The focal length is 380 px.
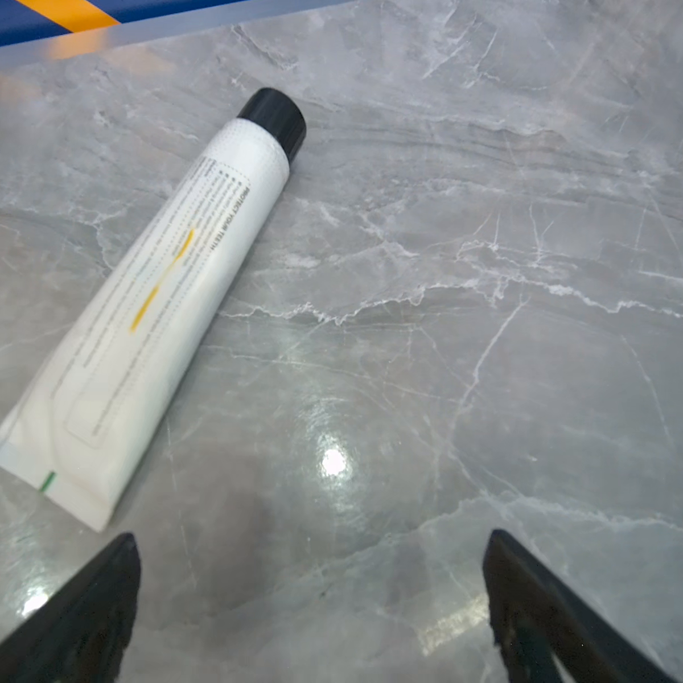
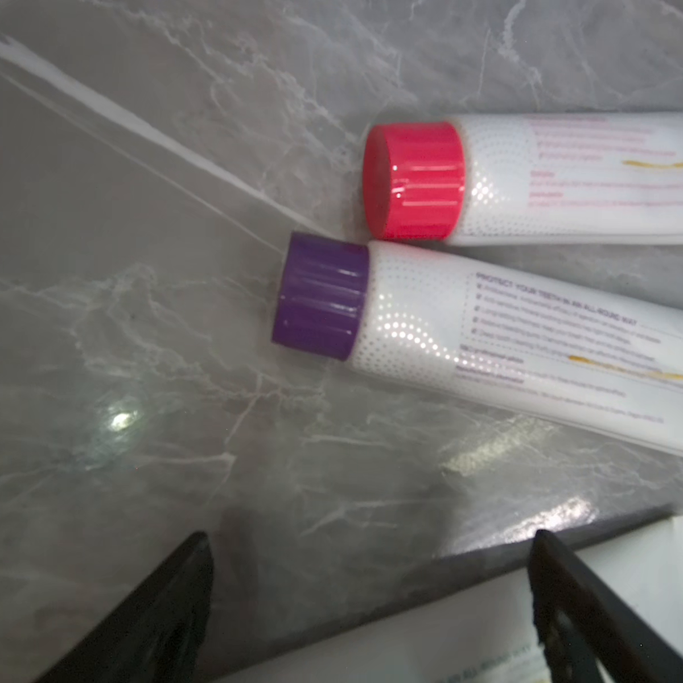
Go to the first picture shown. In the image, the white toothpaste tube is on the left.
